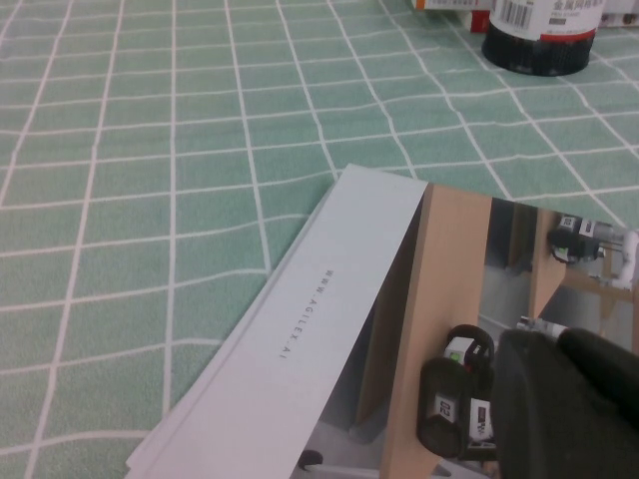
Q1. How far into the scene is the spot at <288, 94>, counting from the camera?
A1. Roughly 45.1 centimetres from the viewpoint.

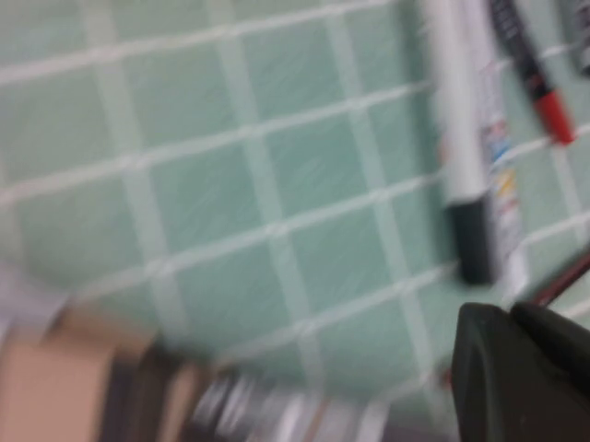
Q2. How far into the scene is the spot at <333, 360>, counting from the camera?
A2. Roughly 22.0 centimetres from the viewpoint.

